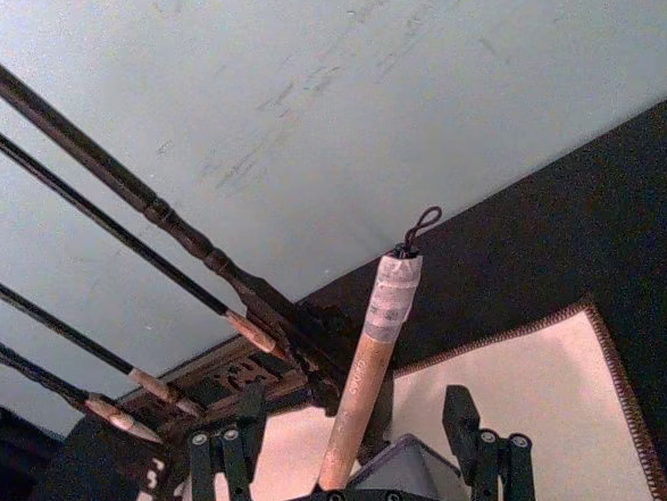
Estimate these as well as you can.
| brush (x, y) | (360, 376) |
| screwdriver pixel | Can't see any screwdriver |
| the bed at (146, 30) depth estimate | Not in this picture |
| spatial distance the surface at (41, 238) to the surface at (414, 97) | 18.2 inches |
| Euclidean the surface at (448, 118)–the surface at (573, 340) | 7.8 inches |
